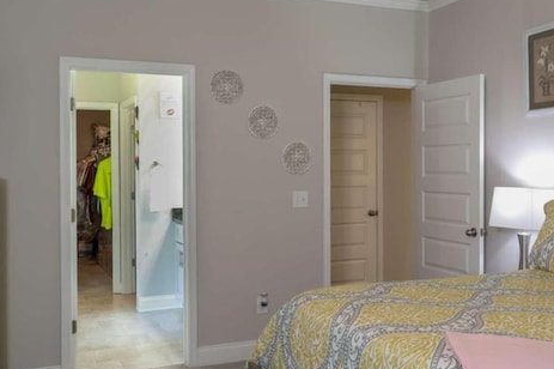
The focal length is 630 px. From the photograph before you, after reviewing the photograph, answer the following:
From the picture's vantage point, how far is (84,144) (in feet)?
30.1

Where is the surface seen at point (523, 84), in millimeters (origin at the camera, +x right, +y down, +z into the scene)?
(1554, -631, 3920)

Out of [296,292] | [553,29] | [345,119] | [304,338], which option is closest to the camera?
[304,338]

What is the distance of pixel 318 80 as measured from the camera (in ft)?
15.1

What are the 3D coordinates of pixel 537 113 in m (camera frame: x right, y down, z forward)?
(1.60, -0.44, 3.82)

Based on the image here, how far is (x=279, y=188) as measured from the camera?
4.49 metres

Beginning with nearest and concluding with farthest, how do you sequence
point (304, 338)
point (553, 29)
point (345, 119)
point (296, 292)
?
point (304, 338), point (553, 29), point (296, 292), point (345, 119)

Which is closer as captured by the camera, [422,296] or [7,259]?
[422,296]

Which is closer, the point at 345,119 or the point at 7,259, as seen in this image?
the point at 7,259

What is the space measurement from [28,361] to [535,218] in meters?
3.14

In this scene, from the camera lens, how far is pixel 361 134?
6.24m

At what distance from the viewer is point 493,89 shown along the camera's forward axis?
13.7ft

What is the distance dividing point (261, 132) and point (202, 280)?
1.09 m

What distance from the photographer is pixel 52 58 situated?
12.9 feet

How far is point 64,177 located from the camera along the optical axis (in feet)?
13.0

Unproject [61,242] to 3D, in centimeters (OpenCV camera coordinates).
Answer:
(-132, 36, 397)

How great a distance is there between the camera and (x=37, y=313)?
3.92 m

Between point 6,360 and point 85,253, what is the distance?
542 centimetres

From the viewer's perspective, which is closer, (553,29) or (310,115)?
(553,29)

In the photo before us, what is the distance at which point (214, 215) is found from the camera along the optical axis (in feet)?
14.1

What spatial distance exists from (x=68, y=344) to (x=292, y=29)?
2560 mm

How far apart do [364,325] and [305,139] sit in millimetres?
2630

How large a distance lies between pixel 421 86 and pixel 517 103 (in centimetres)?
92
